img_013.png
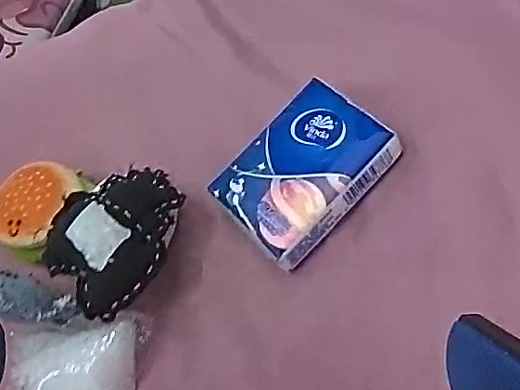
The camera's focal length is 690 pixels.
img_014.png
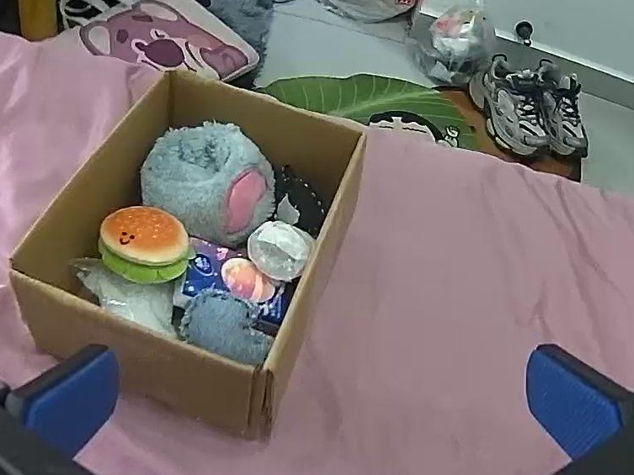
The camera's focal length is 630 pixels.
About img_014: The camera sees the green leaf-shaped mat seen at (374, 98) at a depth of 129.9 cm.
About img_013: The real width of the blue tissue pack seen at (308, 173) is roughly 7.1 cm.
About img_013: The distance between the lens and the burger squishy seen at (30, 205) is 33.1 cm.
